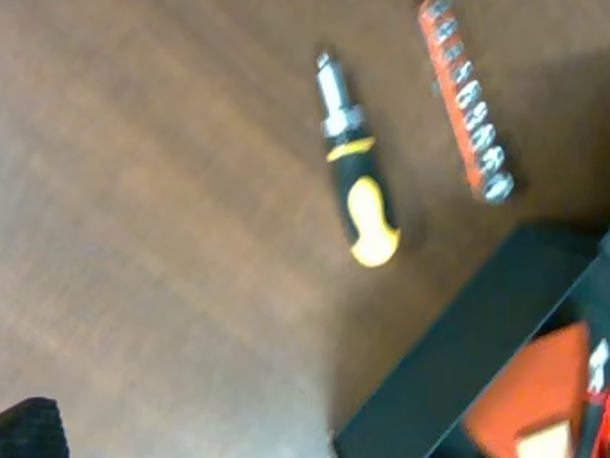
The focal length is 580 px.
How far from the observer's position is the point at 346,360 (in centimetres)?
35.4

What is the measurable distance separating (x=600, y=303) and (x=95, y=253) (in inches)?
11.86

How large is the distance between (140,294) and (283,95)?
13.7cm

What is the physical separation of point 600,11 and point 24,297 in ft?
1.235

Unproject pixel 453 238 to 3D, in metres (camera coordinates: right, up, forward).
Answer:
(0.092, -0.006, 0.352)

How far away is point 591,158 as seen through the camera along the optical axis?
35.7 centimetres

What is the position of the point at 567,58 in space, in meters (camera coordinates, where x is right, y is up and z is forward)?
(0.162, 0.105, 0.345)

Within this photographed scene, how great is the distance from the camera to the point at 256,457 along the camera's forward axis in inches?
13.98

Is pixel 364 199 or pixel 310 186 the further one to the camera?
pixel 310 186

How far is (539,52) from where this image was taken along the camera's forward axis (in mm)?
343

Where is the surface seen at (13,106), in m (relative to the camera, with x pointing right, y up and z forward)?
(-0.151, 0.064, 0.311)

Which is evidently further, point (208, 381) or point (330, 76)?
point (208, 381)

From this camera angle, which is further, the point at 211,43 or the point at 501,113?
the point at 501,113

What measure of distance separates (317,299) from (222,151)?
0.102m

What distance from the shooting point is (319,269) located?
1.128ft

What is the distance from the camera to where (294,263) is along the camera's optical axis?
1.120 feet

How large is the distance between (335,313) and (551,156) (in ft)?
0.546

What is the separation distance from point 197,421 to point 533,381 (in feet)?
0.660

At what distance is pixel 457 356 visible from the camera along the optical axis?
31.4cm

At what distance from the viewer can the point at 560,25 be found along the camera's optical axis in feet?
1.123

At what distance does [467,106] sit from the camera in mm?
328
